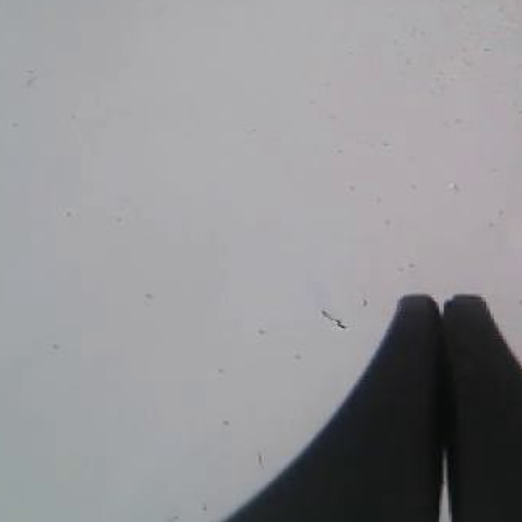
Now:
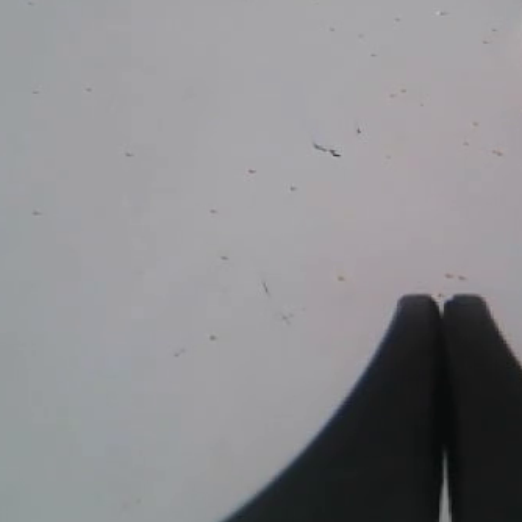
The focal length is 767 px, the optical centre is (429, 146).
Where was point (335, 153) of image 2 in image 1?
[340, 324]
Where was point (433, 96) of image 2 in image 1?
[438, 276]
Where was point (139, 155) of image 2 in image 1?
[158, 299]
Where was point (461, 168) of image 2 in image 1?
hidden
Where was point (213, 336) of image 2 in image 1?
[206, 511]
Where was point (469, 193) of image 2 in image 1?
hidden
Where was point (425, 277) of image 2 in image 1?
hidden
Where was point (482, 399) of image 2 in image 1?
on the gripper
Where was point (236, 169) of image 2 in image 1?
[247, 328]
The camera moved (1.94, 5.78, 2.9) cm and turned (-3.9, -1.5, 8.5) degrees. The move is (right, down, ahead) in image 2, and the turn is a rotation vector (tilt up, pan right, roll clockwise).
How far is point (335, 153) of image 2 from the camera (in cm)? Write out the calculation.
Same point in image 1: (340, 324)
Lens distortion: small
Corrected for the turn = (340, 324) rotated by (3.9, 1.5, -8.5) degrees = (384, 279)
Parallax in y = 279 - 153 = 126 px
Pixels from centre = 279 - 146 = 133 px
Depth = (focal length · move down - pixels from centre · move ahead) / parallax = (767 · 5.78 - 133 · 2.9) / 126 = (4433.26 - 385.7) / 126 = 4047.56 / 126 = 32.1 cm
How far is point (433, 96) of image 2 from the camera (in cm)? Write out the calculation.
Same point in image 1: (438, 276)
Lens distortion: small
Corrected for the turn = (438, 276) rotated by (3.9, 1.5, -8.5) degrees = (473, 219)
Parallax in y = 219 - 96 = 123 px
Pixels from centre = 219 - 146 = 73 px
Depth = (focal length · move down - pixels from centre · move ahead) / parallax = (767 · 5.78 - 73 · 2.9) / 123 = (4433.26 - 211.7) / 123 = 4221.56 / 123 = 34.3 cm
